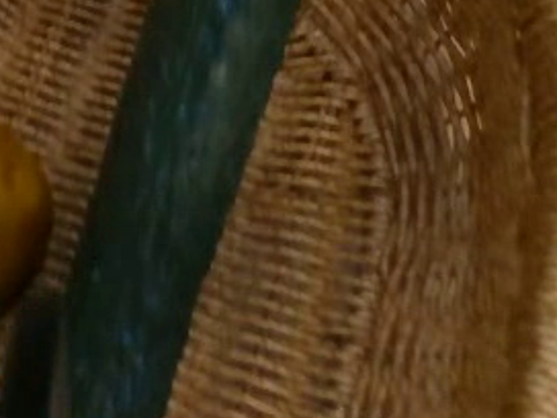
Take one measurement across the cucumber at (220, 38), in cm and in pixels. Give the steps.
Real size ≈ 3.8 cm
Edges: (147, 14), (281, 59)
Size in the image = √((281 − 147)² + (59 − 14)²) = 141 px
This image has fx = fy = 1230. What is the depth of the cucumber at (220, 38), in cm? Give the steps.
Distance = focal length × real size ÷ size in the image = 1230 × 3.8 ÷ 141 = 33.1 cm
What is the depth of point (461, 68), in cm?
35.3
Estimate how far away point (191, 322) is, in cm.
35.0
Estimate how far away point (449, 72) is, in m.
0.357
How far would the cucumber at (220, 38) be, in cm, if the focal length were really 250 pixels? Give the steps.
Distance = focal length × real size ÷ size in the image = 250 × 3.8 ÷ 141 = 6.7 cm
